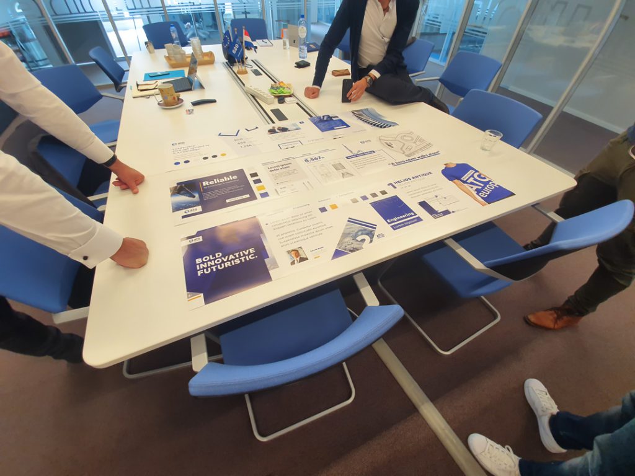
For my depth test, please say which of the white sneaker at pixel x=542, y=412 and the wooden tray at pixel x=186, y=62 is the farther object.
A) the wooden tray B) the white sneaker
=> A)
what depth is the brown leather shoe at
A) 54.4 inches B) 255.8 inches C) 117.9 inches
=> A)
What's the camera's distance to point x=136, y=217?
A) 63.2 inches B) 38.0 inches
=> B)
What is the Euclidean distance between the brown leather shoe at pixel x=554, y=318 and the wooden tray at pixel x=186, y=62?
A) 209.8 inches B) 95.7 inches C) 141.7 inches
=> B)
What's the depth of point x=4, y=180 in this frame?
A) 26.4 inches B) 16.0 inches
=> A)
